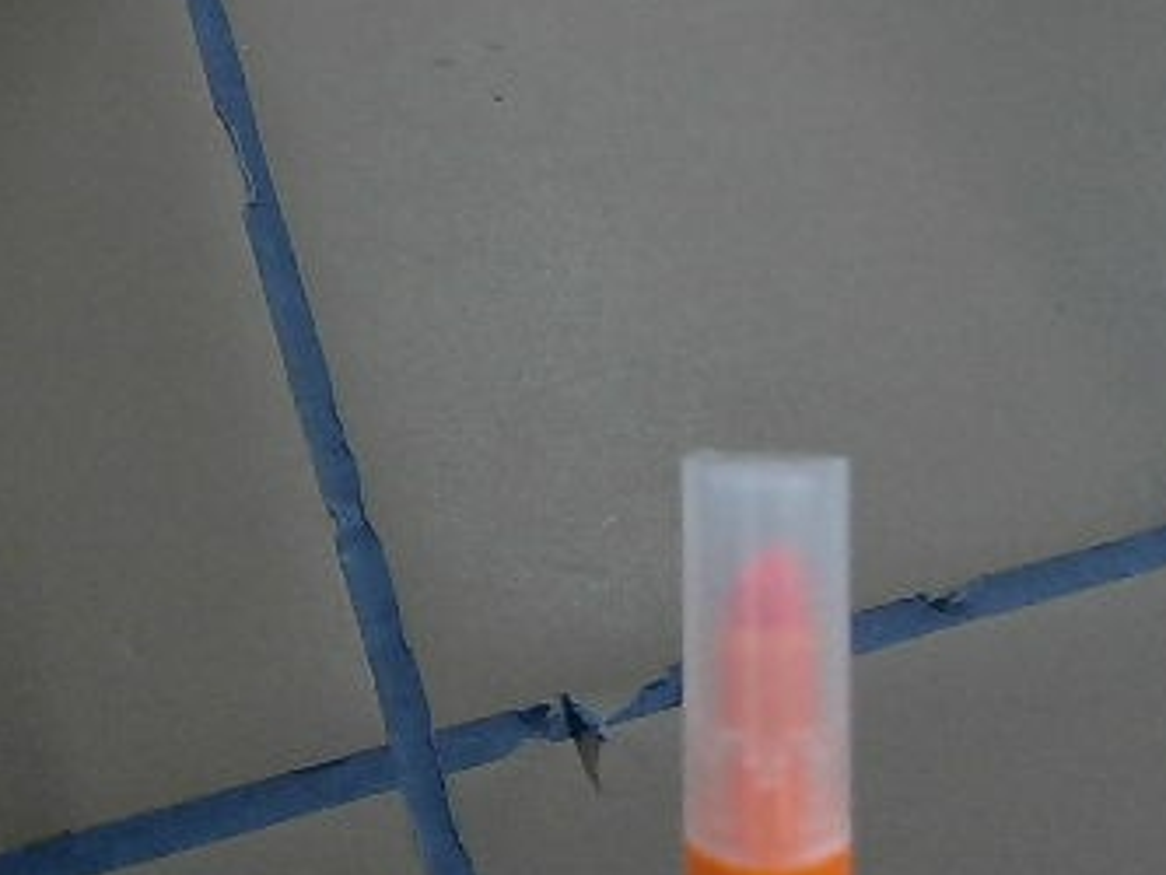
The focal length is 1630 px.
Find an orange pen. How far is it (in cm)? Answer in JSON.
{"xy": [765, 516], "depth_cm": 14.6}
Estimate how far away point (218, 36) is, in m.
0.47
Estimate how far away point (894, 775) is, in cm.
36.2
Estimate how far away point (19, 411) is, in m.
0.39
